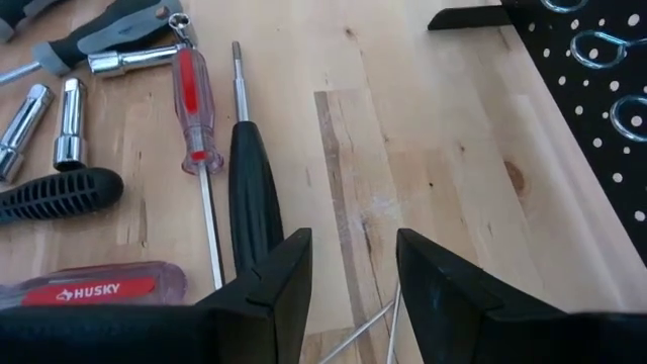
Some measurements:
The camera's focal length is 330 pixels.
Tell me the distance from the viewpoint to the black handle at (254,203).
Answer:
The black handle at (254,203) sits about 0.185 meters away.
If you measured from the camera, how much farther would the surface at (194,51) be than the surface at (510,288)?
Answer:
By about 0.162 meters.
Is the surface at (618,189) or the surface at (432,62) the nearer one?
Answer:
The surface at (618,189) is closer to the camera.
